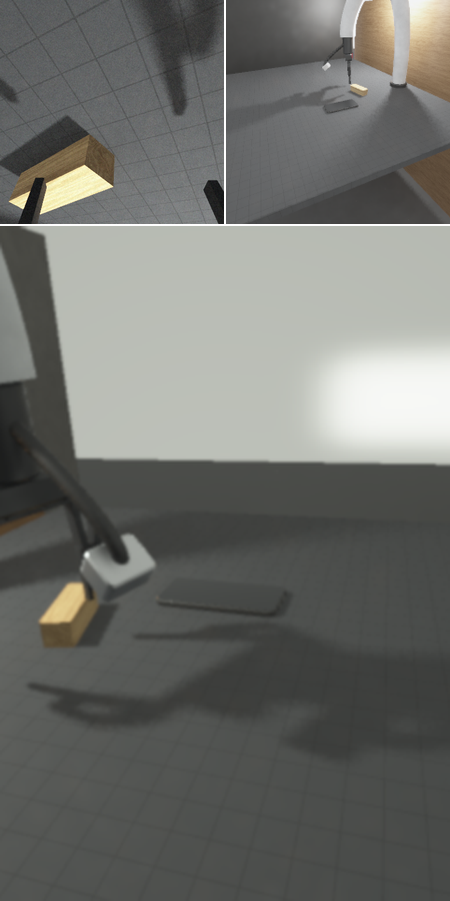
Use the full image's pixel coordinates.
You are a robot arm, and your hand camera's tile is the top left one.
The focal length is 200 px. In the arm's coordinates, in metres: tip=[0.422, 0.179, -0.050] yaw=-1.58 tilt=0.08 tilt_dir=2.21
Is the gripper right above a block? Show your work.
Block: at (69, 175)
Where the gripper would land: (124, 133)
Error right in the picture ≈ -0.039 m
Error up in the picture ≈ -0.015 m
Picture right, in the arm's axes = (cos(yaw), sin(yaw)) = (cos(-1.58), sin(-1.58)) = (-0.009, -1.000)
Picture up, in the arm's axes = (-sin(yaw), cos(yaw)) = (1.000, -0.009)
Move = error right × picture right + error up × picture up = -0.039 × (-0.009, -1.000) + (-0.015) × (1.000, -0.009) = (-0.015, 0.039) m
Target = tip + move = (0.422, 0.179) + (-0.015, 0.039) = (0.407, 0.218) m
Distance to move = √((-0.015)² + 0.039²) = 0.042 m
Lined up (within 0.02 m)? 0.042 ≥ 0.02, so no
